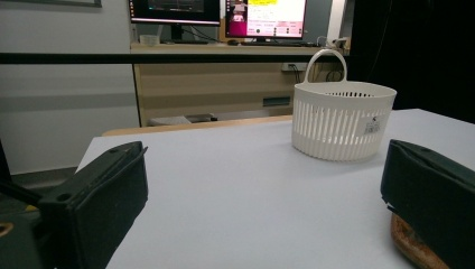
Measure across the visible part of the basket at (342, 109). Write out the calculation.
Physical size: about 14.2 cm
Opposite edges: (294, 93), (385, 125)
Apparent size = sqrt((385 - 294)^2 + (125 - 93)^2) = 96 px
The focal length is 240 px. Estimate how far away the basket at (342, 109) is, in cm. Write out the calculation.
Depth = focal length * physical size / apparent size = 240 * 14.2 / 96 = 35.5 cm
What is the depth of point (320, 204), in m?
0.269
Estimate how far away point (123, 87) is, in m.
1.313
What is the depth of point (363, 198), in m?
0.281
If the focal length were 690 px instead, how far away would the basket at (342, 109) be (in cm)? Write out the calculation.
Depth = focal length * physical size / apparent size = 690 * 14.2 / 96 = 102.1 cm
